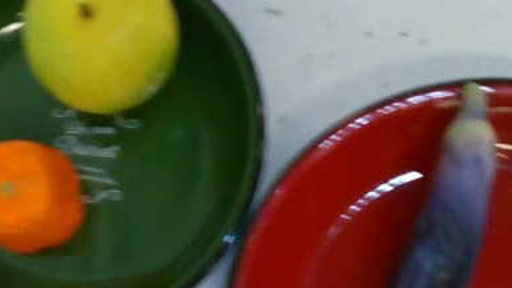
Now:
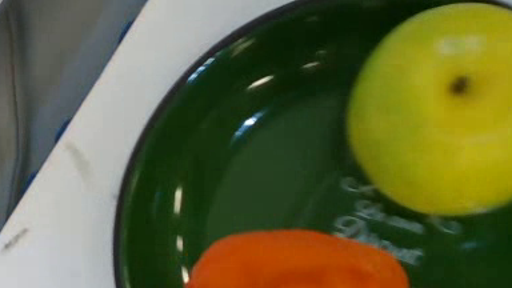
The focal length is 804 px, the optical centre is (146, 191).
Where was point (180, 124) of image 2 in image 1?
out of view
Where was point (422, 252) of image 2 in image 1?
[118, 147]
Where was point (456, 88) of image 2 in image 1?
[84, 13]
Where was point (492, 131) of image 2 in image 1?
[110, 34]
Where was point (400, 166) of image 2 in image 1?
[62, 76]
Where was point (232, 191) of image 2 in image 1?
out of view
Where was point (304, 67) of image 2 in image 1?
out of view
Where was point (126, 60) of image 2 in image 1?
out of view
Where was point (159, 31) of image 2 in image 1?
out of view
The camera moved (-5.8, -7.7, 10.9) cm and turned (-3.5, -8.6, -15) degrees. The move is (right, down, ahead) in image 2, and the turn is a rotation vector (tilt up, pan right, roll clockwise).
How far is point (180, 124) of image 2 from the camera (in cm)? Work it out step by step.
Same point in image 1: out of view, so can't triangulate
Estimated depth ≈ 38.7 cm
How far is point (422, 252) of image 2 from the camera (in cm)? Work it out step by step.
Same point in image 1: (118, 147)
Lens distortion: small
With the camera's turn undone = (118, 147) rotated by (3.5, 8.6, 15) degrees = (257, 108)
Shift in x = 257 - 422 = -165 px
Pixels from centre = 257 - 146 = 111 px
Depth = (focal length · move right - pixels from centre · move ahead) / shift = (804 · (-5.8) - 111 · 10.9) / (-165) = (-4663.2 - 1209.9) / (-165) = -5873.1 / (-165) = 35.6 cm
